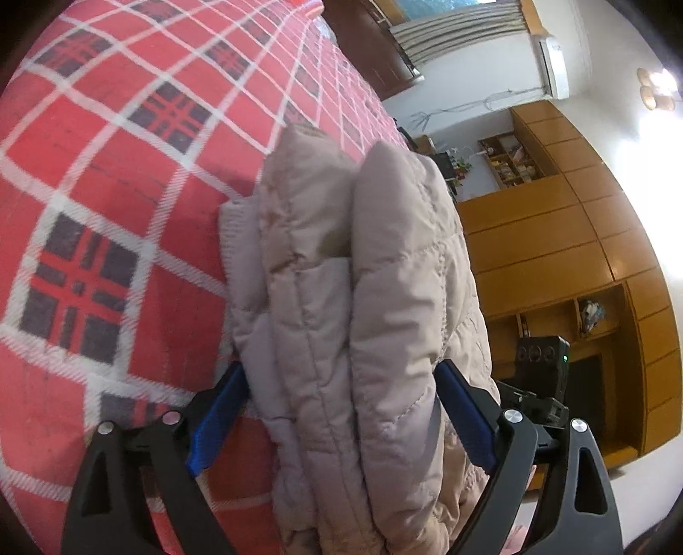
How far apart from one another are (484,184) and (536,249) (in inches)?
48.47

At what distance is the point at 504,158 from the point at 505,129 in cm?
43.2

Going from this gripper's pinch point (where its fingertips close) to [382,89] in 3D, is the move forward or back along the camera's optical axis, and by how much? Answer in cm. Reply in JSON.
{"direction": "forward", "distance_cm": 172.4}

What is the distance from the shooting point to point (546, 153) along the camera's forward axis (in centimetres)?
152.3

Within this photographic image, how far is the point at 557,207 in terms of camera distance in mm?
1398

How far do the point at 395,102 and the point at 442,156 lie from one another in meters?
0.716

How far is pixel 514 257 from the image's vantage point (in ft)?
5.066

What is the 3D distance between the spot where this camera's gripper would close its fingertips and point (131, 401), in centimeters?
9.9

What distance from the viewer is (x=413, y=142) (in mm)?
2162

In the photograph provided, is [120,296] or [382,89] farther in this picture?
[382,89]

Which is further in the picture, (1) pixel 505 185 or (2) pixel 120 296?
(1) pixel 505 185

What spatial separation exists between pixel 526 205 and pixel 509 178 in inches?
28.17

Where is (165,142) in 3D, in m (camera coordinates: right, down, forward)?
(-0.069, -0.058, 0.074)

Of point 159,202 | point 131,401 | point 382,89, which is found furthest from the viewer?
point 382,89

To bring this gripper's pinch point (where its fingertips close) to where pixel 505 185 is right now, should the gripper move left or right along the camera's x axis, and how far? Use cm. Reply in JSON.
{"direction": "right", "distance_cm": 160.9}

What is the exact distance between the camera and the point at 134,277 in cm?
6.1

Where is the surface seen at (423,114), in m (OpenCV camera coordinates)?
(0.833, -1.780, 2.120)

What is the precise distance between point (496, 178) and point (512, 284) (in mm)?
1386

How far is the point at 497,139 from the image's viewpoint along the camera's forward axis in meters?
2.187

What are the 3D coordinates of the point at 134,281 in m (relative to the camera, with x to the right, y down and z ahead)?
(-0.062, -0.003, 0.061)

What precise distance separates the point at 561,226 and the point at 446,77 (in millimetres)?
1680

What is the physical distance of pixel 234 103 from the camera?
4.32 inches

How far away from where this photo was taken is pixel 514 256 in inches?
60.86

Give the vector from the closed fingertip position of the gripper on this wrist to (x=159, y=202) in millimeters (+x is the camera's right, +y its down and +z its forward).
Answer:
(-63, -66, -59)

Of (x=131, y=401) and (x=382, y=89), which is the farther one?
(x=382, y=89)

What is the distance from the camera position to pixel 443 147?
7.916ft

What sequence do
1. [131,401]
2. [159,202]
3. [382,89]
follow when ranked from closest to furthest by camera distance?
[131,401] < [159,202] < [382,89]
